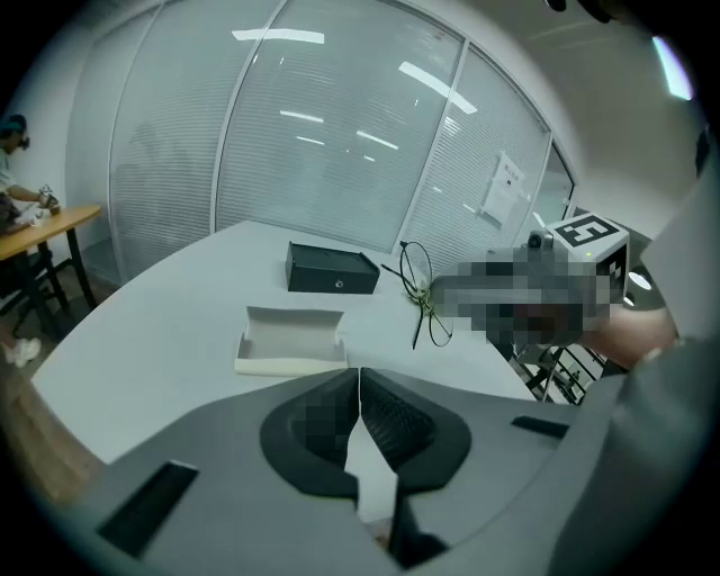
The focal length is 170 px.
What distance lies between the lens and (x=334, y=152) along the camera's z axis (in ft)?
2.412

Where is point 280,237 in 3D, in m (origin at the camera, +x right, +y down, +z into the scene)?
(-0.365, -0.219, 0.707)

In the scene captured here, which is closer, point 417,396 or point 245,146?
point 417,396

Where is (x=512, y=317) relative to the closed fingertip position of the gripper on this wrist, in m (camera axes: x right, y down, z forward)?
(0.120, -0.027, 0.007)

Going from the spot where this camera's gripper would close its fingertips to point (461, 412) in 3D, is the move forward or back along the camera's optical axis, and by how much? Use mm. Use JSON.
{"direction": "back", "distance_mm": 60}

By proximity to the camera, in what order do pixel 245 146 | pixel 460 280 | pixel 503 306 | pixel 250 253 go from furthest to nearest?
pixel 245 146
pixel 250 253
pixel 460 280
pixel 503 306

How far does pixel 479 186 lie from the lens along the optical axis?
3.124ft

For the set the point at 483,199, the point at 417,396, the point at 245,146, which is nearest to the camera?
the point at 417,396

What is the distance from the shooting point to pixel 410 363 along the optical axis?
1.037 feet

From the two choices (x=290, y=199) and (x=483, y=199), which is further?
(x=483, y=199)

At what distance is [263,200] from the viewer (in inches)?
30.81

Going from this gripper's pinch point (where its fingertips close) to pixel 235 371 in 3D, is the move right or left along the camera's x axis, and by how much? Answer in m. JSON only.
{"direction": "left", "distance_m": 0.187}

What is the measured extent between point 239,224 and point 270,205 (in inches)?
7.72

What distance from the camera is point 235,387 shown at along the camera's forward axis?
177 millimetres

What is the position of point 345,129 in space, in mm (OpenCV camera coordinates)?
(-83, -799, 684)

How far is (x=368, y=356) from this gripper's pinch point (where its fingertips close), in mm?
210

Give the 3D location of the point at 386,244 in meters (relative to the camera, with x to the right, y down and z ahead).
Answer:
(0.151, -0.263, 1.040)

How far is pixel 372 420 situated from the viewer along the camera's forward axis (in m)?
0.091

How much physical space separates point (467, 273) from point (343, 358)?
21.2 centimetres

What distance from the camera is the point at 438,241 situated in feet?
3.607

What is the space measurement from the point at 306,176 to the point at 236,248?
0.534 meters

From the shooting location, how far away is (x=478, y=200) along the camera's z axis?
100.4 cm

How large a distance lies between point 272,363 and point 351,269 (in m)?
0.304

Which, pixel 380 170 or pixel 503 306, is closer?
pixel 503 306

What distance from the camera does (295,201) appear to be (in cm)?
82.3

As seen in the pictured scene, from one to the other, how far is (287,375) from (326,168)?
929mm

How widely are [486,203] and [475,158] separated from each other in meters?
0.337
